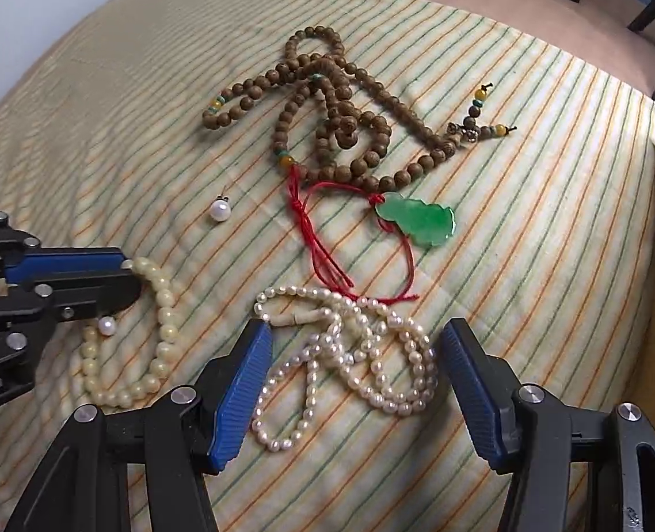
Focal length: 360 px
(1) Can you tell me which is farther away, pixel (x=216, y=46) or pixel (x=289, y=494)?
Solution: pixel (x=216, y=46)
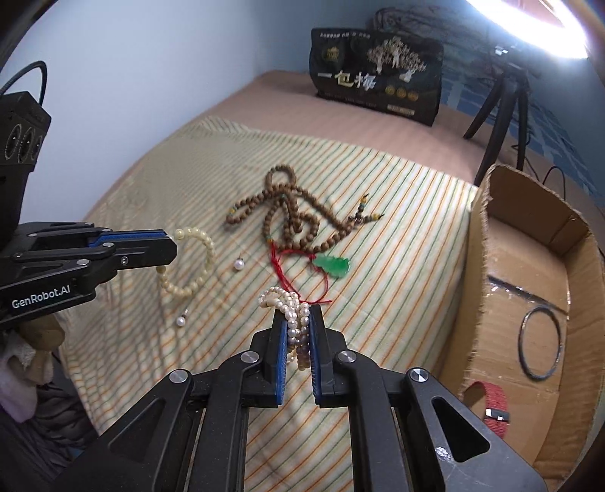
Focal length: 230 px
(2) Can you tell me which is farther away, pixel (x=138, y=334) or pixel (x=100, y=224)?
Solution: pixel (x=100, y=224)
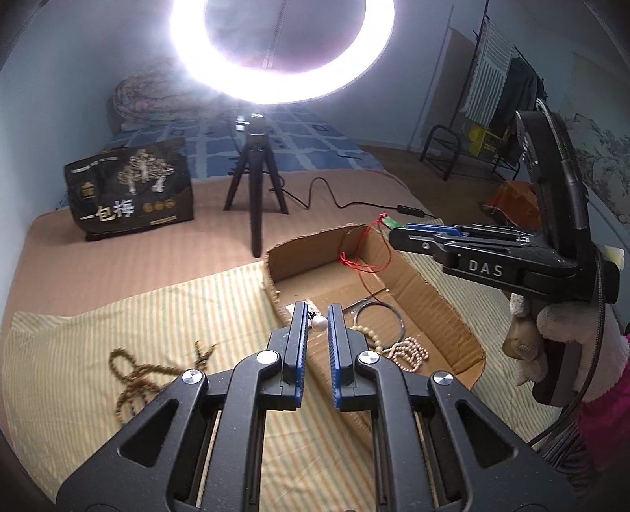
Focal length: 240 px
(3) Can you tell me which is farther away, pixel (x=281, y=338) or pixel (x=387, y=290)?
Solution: pixel (x=387, y=290)
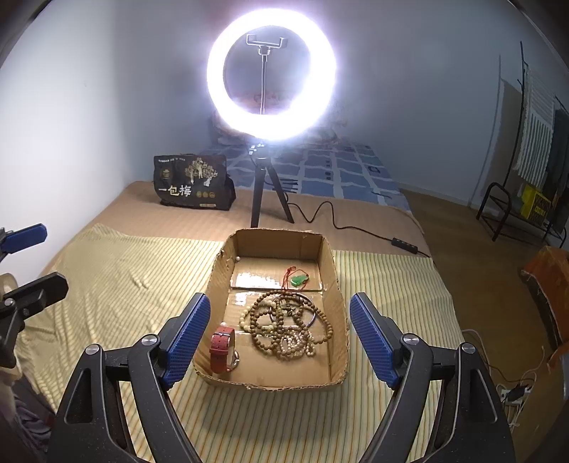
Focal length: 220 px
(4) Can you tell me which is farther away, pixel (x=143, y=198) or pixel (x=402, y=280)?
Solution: pixel (x=143, y=198)
